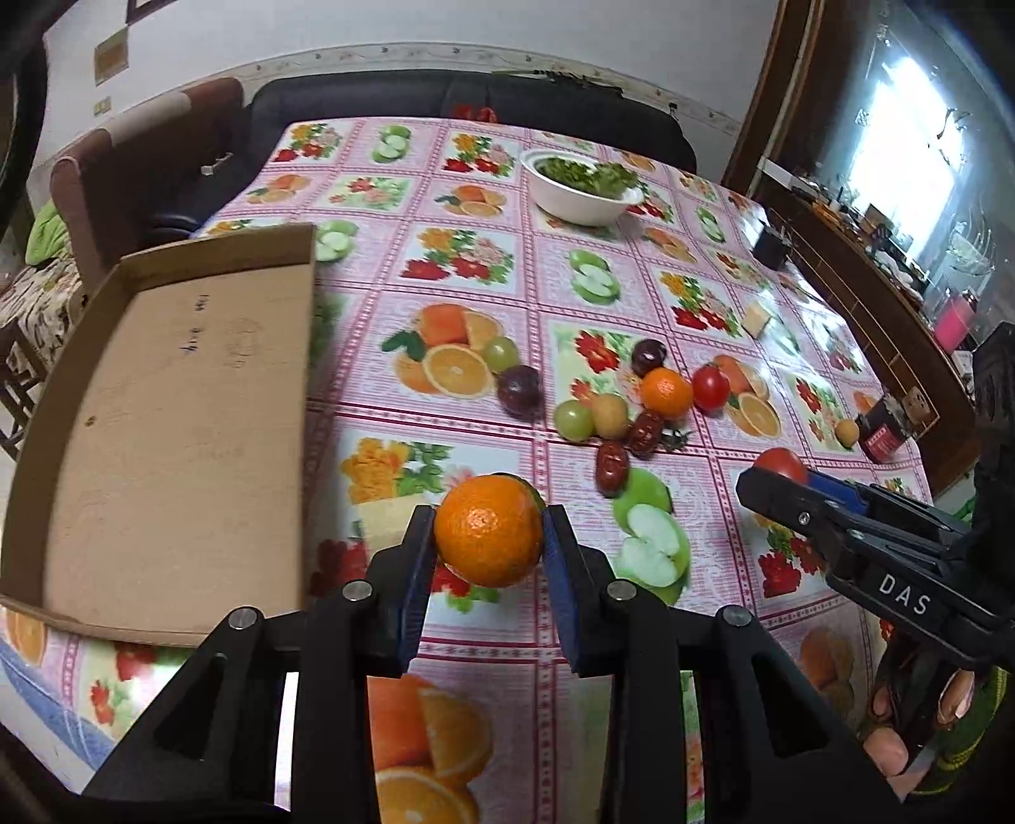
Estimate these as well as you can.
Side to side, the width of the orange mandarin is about 3.1 cm.
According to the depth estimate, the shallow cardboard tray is 17.6 cm from the camera.
